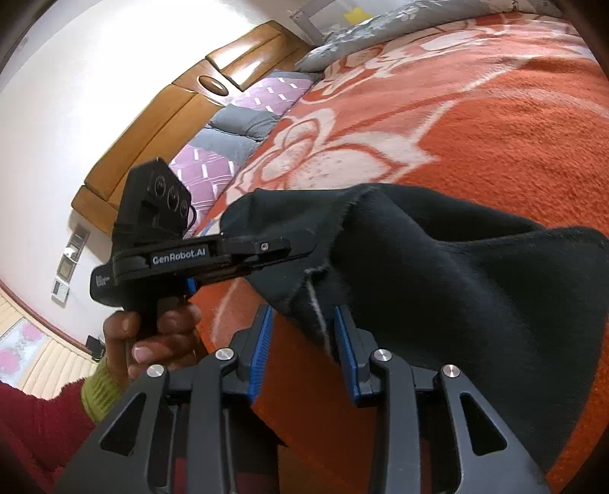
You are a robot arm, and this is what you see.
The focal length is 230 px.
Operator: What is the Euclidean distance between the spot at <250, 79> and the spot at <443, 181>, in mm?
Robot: 1373 mm
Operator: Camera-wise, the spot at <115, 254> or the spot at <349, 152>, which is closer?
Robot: The spot at <115, 254>
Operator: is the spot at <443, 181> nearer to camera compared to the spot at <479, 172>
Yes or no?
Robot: No
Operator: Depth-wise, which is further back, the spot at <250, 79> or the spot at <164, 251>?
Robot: The spot at <250, 79>
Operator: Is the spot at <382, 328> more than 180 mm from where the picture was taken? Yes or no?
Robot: No
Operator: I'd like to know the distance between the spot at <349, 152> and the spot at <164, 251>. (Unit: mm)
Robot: 321 mm
